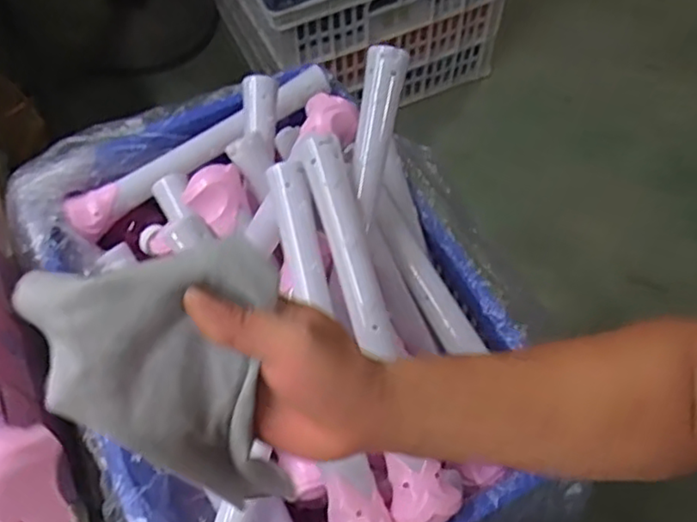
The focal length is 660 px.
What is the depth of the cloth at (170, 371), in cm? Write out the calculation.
Endpoints: (12, 297), (278, 297)
Actual size: about 13.4 cm
Size in the image = 278 - 12 = 266 px
Depth = focal length * actual size / size in the image = 660 * 13.4 / 266 = 33.2 cm
